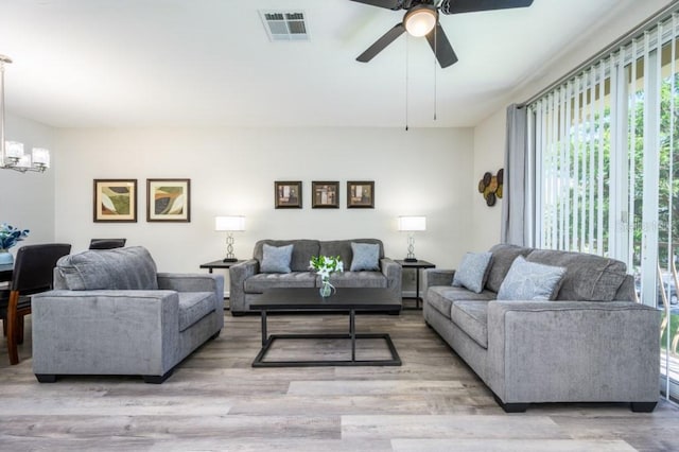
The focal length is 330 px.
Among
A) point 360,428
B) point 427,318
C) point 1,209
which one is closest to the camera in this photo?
point 360,428

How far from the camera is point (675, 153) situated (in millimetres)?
2031

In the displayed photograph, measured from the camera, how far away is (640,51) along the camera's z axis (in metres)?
2.27

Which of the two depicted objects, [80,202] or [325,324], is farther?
[80,202]

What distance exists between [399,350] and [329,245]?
6.88ft

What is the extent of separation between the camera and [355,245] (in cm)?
454

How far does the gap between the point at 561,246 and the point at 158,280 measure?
3833mm

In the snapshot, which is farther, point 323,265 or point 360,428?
point 323,265

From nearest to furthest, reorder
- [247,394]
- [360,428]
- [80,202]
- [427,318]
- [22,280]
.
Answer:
1. [360,428]
2. [247,394]
3. [22,280]
4. [427,318]
5. [80,202]

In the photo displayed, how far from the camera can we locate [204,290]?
3.15 metres

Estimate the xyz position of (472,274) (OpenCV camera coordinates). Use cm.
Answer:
(129, 47, 316)

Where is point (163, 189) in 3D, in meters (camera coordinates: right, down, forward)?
(-2.65, -0.55, 4.94)

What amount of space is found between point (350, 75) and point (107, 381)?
3.24 meters

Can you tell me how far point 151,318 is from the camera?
221 centimetres

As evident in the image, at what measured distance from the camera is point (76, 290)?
2.34m

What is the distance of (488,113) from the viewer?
4.35 meters

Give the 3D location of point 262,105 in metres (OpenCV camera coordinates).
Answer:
(-0.95, -1.49, 4.05)

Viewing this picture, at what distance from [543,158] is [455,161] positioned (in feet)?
5.50

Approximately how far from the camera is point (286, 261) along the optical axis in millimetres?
4379

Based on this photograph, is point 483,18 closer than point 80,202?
Yes

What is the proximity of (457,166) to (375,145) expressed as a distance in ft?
4.25

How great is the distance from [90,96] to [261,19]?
2629mm

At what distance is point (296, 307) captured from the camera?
2.59 m
